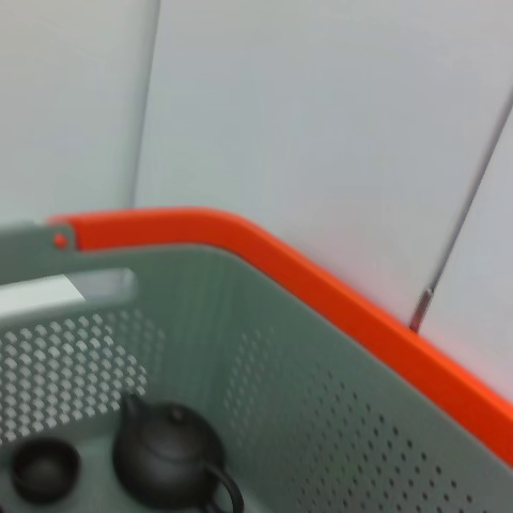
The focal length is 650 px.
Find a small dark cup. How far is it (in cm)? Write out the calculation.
Position in the image: (44, 470)
Endpoints: (12, 471), (78, 471)
Size in the image = 78 - 12 = 66 px
Physical size: about 4.5 cm
Distance from the camera = focal length * physical size / size in the image = 650 * 4.5 / 66 = 44.3 cm
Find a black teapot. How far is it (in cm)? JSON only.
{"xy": [171, 454], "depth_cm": 44.4}
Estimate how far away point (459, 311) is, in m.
0.34
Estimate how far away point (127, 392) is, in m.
0.49
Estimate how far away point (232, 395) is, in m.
0.48
